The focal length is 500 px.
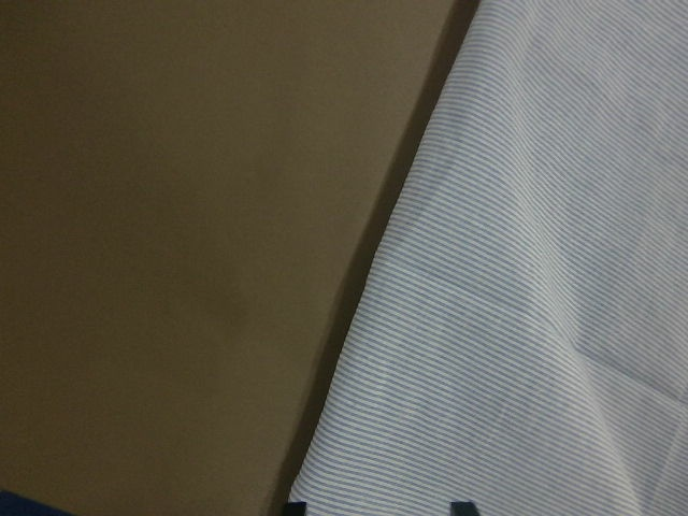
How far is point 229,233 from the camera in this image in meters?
0.21

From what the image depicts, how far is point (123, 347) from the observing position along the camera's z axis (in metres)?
0.20

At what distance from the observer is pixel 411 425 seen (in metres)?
0.24

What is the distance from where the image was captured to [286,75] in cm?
21.4

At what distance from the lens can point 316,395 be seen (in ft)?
0.74

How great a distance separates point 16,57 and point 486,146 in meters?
0.20

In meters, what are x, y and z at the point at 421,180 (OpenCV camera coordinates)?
(0.036, -0.038, 0.232)

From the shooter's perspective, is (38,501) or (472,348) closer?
(38,501)

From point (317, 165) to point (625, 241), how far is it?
6.90 inches

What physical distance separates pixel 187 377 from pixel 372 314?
8.4cm

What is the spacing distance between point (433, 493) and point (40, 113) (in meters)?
0.24

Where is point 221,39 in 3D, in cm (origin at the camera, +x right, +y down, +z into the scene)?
(-5.0, -9.1, 20.5)

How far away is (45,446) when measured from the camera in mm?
193

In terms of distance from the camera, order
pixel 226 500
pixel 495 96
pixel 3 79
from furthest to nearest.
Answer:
pixel 495 96
pixel 226 500
pixel 3 79

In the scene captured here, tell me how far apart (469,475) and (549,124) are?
180 millimetres

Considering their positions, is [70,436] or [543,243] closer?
[70,436]

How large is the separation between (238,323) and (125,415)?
0.06m

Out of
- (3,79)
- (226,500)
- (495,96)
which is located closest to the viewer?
(3,79)

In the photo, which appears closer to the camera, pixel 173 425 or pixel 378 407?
pixel 173 425

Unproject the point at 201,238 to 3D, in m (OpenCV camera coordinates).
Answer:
(-0.059, -0.009, 0.207)

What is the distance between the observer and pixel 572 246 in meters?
0.26

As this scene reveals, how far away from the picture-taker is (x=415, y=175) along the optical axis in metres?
0.23

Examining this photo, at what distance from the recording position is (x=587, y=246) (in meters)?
0.26
